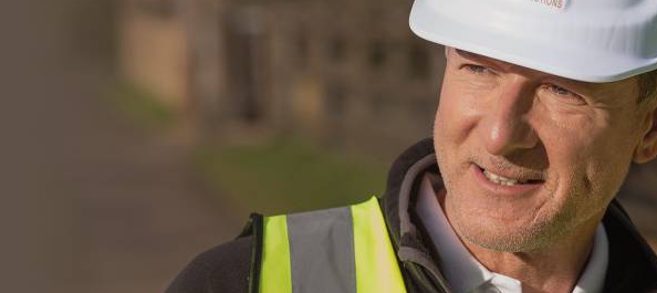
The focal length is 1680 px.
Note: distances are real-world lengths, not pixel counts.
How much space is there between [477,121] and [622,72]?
10.4 inches

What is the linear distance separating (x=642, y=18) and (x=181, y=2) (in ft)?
63.8

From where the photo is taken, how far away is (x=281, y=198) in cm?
1459

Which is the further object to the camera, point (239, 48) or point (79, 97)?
point (79, 97)

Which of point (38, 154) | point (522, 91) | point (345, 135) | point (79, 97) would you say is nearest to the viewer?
point (522, 91)

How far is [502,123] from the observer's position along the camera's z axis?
9.30ft

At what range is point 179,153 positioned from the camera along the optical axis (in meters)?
19.7

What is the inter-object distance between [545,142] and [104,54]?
37.1 meters

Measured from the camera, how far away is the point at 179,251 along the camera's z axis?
12.7m

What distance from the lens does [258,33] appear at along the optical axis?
2109 centimetres

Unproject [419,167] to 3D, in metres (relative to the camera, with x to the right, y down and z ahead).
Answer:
(0.17, 0.04, 3.09)

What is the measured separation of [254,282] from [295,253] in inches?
5.0

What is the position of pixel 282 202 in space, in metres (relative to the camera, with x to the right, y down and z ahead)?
(-0.38, 0.48, 14.34)

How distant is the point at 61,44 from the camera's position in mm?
12919

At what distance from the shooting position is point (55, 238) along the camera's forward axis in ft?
45.4

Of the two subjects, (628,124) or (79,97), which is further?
(79,97)

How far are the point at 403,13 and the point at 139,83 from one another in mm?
16076

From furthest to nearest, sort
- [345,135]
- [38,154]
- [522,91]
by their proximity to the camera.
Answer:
1. [345,135]
2. [38,154]
3. [522,91]

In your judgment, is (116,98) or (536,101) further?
(116,98)

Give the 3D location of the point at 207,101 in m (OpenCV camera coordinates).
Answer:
(-1.45, -0.55, 20.42)

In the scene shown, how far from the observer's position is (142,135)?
22.1 meters

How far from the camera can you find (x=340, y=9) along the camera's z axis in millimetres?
18516

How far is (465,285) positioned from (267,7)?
17906mm
